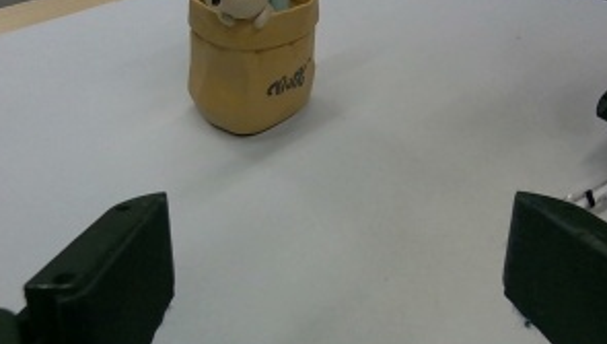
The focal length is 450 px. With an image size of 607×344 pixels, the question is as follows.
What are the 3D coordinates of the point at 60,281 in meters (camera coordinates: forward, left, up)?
(0.066, 0.036, -0.016)

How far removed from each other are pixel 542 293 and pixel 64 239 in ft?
0.711

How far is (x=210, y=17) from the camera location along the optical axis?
0.242 meters

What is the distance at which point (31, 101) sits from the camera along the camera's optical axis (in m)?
0.303

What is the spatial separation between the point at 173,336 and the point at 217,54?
0.152 m

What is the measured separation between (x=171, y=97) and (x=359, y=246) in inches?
6.80

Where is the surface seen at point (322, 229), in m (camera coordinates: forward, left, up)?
(0.238, -0.010, -0.031)

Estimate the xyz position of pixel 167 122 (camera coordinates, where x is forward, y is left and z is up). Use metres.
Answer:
(0.295, 0.089, 0.032)

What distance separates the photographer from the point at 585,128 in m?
0.316

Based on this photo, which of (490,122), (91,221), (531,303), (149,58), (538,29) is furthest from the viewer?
(538,29)

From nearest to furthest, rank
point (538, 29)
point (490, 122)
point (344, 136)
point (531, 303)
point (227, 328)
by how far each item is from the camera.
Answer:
point (531, 303) < point (227, 328) < point (344, 136) < point (490, 122) < point (538, 29)

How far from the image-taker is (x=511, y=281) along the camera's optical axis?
93 mm

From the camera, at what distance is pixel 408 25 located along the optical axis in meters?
0.414

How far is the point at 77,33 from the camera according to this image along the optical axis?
37.1cm

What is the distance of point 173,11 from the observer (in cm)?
40.9

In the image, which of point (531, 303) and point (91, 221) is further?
point (91, 221)

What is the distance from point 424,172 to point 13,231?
229 millimetres

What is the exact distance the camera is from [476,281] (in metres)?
0.220

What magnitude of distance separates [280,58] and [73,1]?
1.032 ft

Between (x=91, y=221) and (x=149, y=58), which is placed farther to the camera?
(x=149, y=58)

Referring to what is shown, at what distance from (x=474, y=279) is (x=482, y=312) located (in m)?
0.018

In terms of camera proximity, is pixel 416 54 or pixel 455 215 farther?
pixel 416 54

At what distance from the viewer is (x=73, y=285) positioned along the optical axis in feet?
0.210
